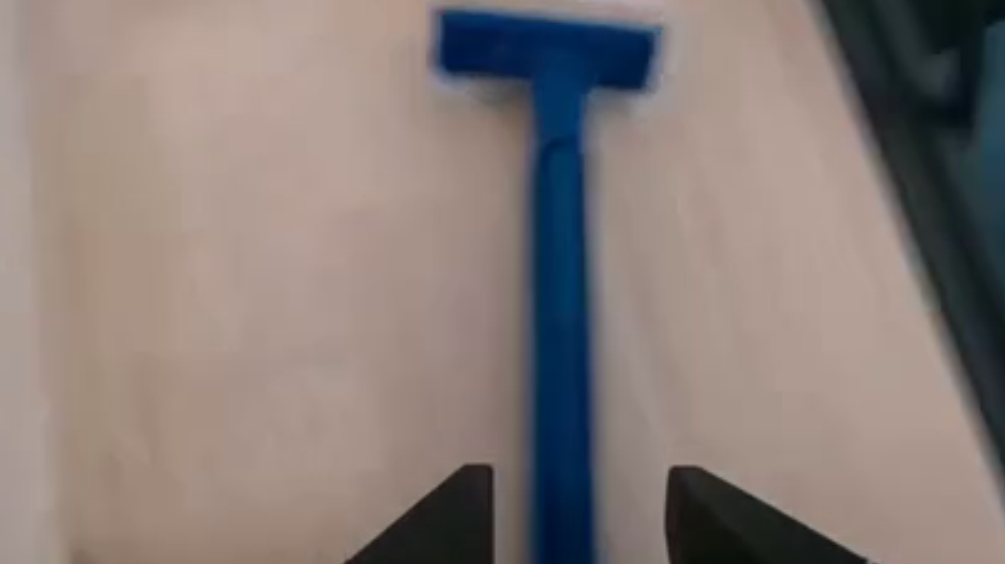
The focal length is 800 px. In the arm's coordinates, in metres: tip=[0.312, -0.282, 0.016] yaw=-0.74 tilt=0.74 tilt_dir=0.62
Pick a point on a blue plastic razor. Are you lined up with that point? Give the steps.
Blue plastic razor: pixel (555, 337)
Going straight down, the gripper lands at: (563, 524)
Error right in the image: about -0.002 m
Error up in the image: about 0.028 m
Image right, in the arm's axes = (cos(yaw), sin(yaw)) = (cos(-0.74), sin(-0.74)) = (0.738, -0.674)
Image up, in the arm's axes = (-sin(yaw), cos(yaw)) = (0.674, 0.738)
Move = error right * image right + error up * image up = -0.002 * (0.738, -0.674) + 0.028 * (0.674, 0.738) = (0.017, 0.022) m
Target = tip + move = (0.312, -0.282) + (0.017, 0.022) = (0.329, -0.260) m
Distance to move = sqrt(0.017^2 + 0.022^2) = 0.028 m
Lined up (within 0.02 m)? 0.028 >= 0.02, so no
